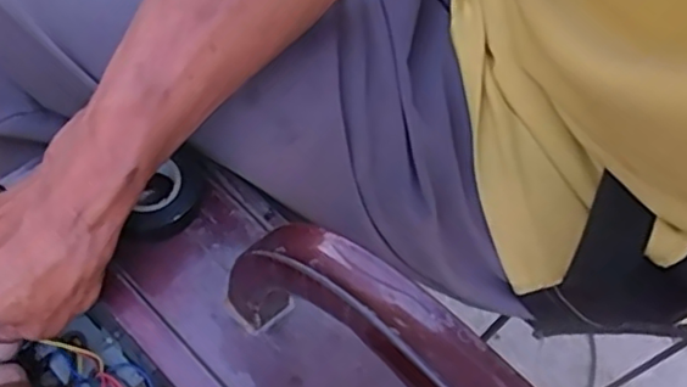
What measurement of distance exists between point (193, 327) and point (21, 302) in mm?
90

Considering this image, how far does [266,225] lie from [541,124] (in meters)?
0.16

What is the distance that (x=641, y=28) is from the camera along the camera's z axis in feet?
0.87

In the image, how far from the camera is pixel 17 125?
0.44 metres

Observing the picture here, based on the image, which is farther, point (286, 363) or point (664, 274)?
point (664, 274)

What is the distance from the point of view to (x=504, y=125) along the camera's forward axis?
0.40 m

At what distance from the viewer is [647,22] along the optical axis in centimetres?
26.3

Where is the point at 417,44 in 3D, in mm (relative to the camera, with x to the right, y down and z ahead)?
(39, -83, 401)

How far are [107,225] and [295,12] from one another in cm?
13.9

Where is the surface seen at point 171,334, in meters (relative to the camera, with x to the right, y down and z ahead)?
(-0.092, 0.075, 0.353)

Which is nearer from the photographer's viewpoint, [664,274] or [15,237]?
[15,237]

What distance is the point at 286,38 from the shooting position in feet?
1.15

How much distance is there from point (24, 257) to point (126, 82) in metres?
0.10

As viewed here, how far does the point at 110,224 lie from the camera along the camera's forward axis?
322 millimetres

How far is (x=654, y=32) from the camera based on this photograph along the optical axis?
0.864 feet

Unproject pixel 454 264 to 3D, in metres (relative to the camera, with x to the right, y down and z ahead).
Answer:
(0.063, 0.043, 0.414)

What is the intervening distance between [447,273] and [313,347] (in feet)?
0.32

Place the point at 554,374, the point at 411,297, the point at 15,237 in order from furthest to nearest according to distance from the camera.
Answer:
1. the point at 554,374
2. the point at 15,237
3. the point at 411,297

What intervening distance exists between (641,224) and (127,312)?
0.900 ft

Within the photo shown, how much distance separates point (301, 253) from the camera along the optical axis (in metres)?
0.28

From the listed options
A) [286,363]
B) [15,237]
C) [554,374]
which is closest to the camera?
[15,237]

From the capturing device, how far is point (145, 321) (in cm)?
35.4
